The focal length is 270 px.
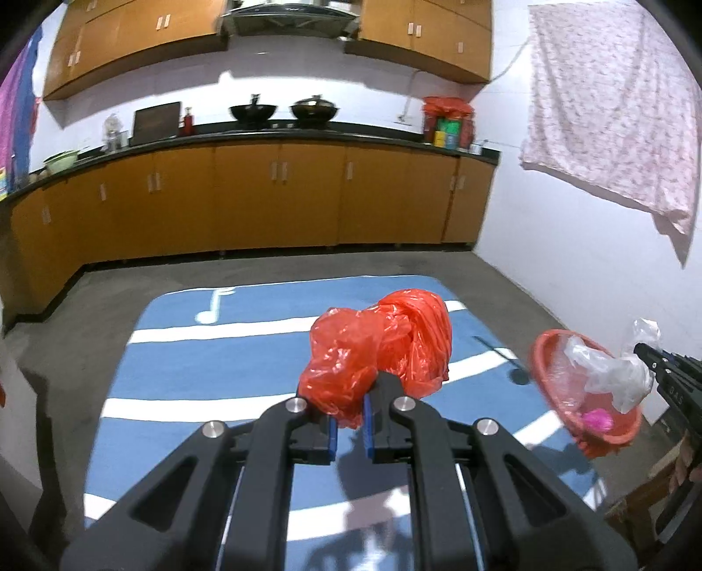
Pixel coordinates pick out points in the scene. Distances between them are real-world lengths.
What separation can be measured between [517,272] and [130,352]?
2017 millimetres

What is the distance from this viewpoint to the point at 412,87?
172.8 centimetres

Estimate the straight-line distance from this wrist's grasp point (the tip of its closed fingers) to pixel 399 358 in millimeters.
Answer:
25

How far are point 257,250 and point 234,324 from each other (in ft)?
4.664

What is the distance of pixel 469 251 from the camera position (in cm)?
207.4

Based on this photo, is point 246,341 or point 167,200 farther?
point 167,200

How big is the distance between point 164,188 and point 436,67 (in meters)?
2.107

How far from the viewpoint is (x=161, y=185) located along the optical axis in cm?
118.6

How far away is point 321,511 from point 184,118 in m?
2.155

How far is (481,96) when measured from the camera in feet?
5.346

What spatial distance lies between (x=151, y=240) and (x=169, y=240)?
0.128 meters

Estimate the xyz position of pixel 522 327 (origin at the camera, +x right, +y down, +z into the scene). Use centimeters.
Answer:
(94.2, 22.5, 123.6)

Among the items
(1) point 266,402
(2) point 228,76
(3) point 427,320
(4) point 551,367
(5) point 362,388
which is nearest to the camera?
(5) point 362,388

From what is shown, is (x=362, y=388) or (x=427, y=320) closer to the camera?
(x=362, y=388)

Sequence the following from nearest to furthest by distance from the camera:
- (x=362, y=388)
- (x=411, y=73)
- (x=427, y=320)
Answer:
(x=362, y=388)
(x=427, y=320)
(x=411, y=73)

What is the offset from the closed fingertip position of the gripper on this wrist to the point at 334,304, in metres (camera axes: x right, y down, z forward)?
(-0.022, -0.006, 0.294)

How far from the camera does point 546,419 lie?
238 millimetres

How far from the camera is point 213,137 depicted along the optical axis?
45.44 inches

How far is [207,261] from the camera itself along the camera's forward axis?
153.1 centimetres

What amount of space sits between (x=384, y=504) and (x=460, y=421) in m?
0.127

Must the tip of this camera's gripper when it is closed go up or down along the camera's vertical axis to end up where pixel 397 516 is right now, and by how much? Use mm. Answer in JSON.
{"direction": "down", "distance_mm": 159}

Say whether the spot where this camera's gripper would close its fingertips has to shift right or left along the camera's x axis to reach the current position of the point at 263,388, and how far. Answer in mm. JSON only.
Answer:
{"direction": "left", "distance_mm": 95}

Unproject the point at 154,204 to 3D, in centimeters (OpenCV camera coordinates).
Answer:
(-114.3, -47.9, 122.4)

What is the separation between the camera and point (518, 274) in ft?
5.316

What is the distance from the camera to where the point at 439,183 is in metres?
1.658

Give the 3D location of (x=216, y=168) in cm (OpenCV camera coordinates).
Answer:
(-73.4, -64.6, 125.5)
